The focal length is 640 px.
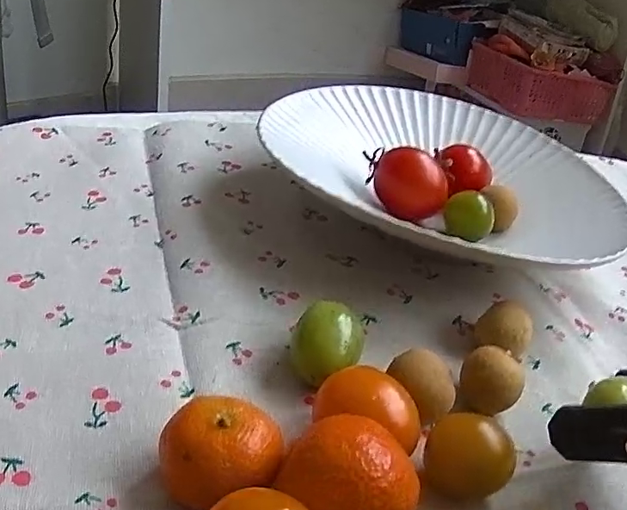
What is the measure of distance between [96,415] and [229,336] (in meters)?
0.065

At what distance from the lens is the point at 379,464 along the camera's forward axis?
6.28 inches

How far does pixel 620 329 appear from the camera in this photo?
309 millimetres

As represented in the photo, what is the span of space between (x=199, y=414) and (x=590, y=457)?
0.419 feet

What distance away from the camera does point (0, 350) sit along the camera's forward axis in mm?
229

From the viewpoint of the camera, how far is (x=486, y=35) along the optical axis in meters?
1.293

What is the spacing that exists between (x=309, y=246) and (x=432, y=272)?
0.205 feet

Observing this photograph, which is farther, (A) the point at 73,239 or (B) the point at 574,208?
(B) the point at 574,208

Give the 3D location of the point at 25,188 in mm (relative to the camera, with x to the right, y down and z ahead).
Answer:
(-162, -44, 341)

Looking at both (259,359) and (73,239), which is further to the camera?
(73,239)

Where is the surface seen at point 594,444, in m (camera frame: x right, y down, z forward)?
(0.092, 0.057, 0.187)

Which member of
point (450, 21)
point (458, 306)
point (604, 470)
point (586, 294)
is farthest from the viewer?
point (450, 21)

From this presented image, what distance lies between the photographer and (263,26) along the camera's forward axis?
1.355 meters

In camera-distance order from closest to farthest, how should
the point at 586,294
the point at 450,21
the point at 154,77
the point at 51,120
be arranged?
the point at 586,294 → the point at 51,120 → the point at 154,77 → the point at 450,21

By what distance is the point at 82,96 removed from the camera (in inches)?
47.34

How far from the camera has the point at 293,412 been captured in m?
0.224

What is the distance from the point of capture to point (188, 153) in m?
0.386

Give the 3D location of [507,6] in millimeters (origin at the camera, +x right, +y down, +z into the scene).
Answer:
(433, -573, 1323)

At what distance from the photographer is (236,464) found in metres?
0.172

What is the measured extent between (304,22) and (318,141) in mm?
1120

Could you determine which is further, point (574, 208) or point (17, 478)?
point (574, 208)

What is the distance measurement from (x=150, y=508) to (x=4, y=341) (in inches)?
4.00

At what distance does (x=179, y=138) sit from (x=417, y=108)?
157mm
